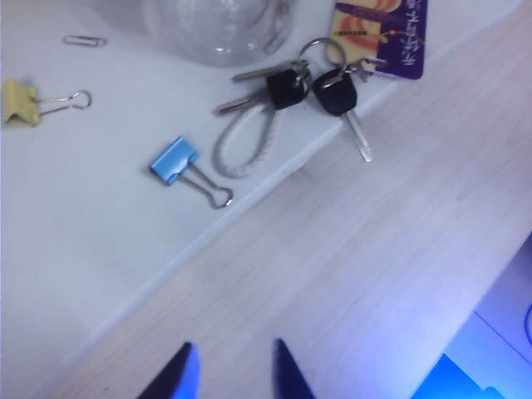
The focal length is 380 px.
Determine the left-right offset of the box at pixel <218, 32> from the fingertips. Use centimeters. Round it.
3 centimeters left
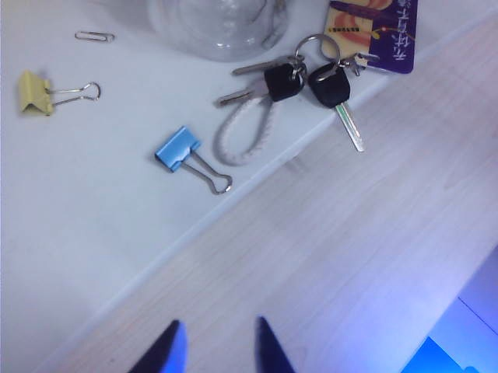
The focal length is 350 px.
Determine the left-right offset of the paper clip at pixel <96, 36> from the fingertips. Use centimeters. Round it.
10 centimeters left
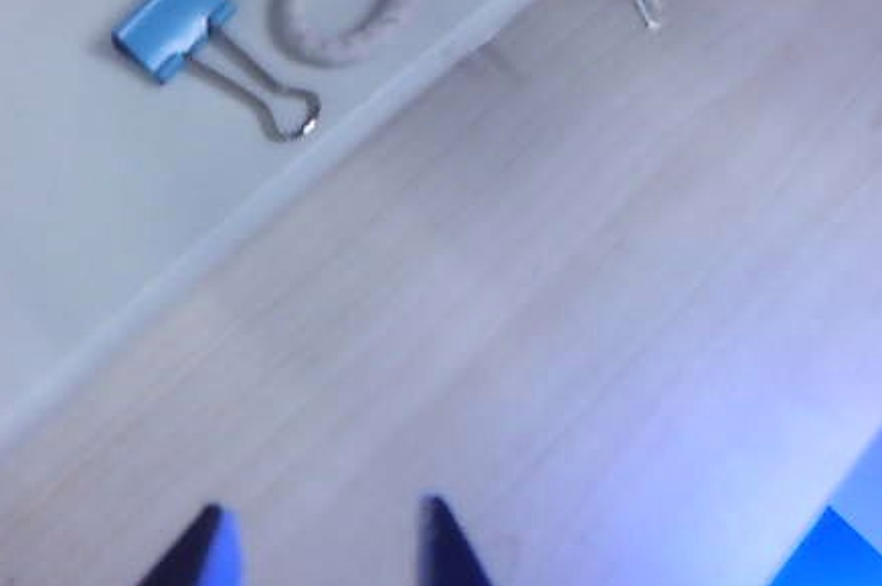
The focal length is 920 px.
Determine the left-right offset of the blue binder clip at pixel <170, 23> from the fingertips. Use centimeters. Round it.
5 centimeters left
